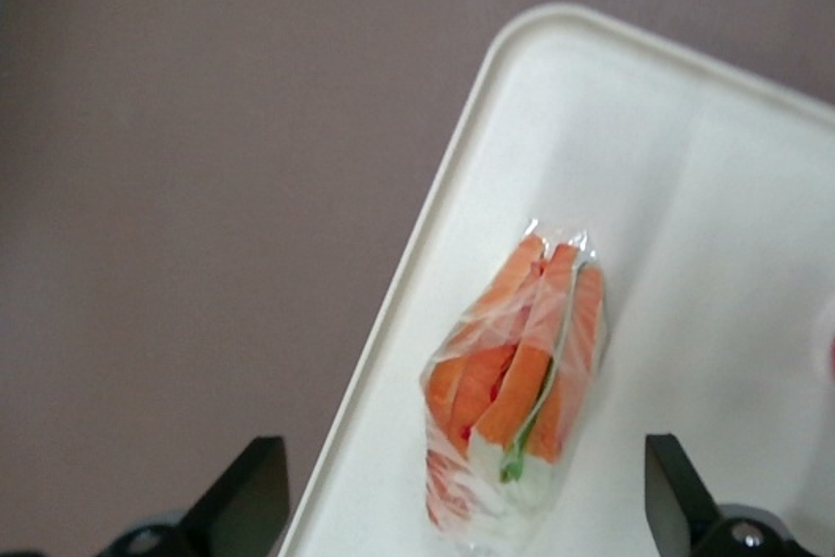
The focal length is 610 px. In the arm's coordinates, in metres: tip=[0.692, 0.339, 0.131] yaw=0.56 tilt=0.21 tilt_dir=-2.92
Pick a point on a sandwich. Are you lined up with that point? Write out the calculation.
Sandwich: pixel (516, 402)
Going straight down, the gripper lands at: (497, 403)
Gap right in the image ≈ 0.005 m
Gap up in the image ≈ -0.001 m
Image right, in the arm's axes = (cos(yaw), sin(yaw)) = (cos(0.56), sin(0.56)) = (0.847, 0.531)
Image up, in the arm's axes = (-sin(yaw), cos(yaw)) = (-0.531, 0.847)
Move = gap right × image right + gap up × image up = 0.005 × (0.847, 0.531) + (-0.001) × (-0.531, 0.847) = (0.005, 0.002) m
Goal = tip + move = (0.692, 0.339) + (0.005, 0.002) = (0.697, 0.341) m
Distance to move = √(0.005² + 0.002²) = 0.005 m
Lined up (within 0.02 m)? 0.005 < 0.02, so yes
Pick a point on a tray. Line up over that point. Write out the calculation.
Tray: pixel (739, 215)
Going straight down, the gripper lands at: (497, 403)
Gap right in the image ≈ 0.085 m
Gap up in the image ≈ 0.051 m
Image right, in the arm's axes = (cos(yaw), sin(yaw)) = (cos(0.56), sin(0.56)) = (0.847, 0.531)
Image up, in the arm's axes = (-sin(yaw), cos(yaw)) = (-0.531, 0.847)
Move = gap right × image right + gap up × image up = 0.085 × (0.847, 0.531) + 0.051 × (-0.531, 0.847) = (0.045, 0.088) m
Goal = tip + move = (0.692, 0.339) + (0.045, 0.088) = (0.737, 0.427) m
Distance to move = √(0.045² + 0.088²) = 0.099 m
Already lined up (within 0.02 m)? 0.099 ≥ 0.02, so no
